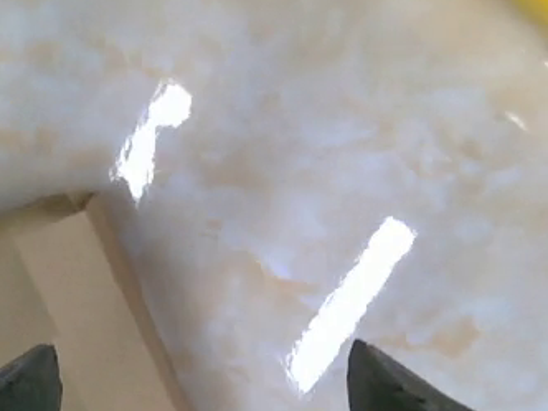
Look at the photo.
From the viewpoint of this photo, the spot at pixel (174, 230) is 25 cm away.
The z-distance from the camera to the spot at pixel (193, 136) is 25 cm.
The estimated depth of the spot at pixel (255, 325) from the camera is 26 cm.
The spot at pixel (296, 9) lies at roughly 24 cm from the camera.
